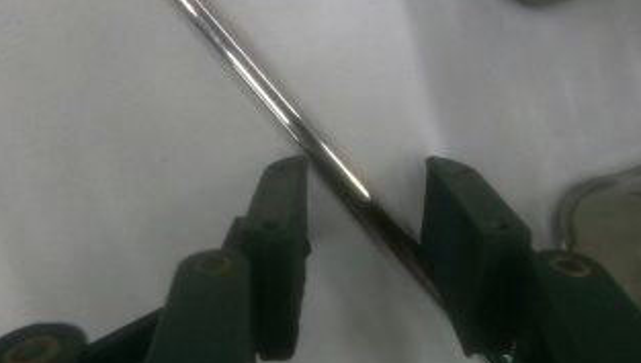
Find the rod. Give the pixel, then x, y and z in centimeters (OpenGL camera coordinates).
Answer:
[232,60], at (-2.1, 2.8, -10.4)

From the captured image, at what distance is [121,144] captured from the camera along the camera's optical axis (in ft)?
0.35

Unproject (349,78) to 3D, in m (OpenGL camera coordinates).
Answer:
(0.007, 0.025, -0.105)

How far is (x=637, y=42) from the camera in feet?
0.35

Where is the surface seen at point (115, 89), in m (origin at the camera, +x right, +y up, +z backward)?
(-0.048, 0.022, -0.104)

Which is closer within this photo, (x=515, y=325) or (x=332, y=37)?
(x=515, y=325)

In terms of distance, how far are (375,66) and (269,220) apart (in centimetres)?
5.4

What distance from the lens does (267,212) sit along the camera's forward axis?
71mm

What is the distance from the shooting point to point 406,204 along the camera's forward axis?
0.11m

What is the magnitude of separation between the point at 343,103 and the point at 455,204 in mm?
42

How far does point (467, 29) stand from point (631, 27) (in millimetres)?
41

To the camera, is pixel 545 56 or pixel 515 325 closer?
pixel 515 325

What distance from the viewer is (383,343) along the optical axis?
11.7cm

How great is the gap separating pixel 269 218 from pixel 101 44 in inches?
2.57

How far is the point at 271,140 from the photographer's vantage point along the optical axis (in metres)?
0.11

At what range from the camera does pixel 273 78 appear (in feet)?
0.34

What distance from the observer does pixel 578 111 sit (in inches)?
4.29
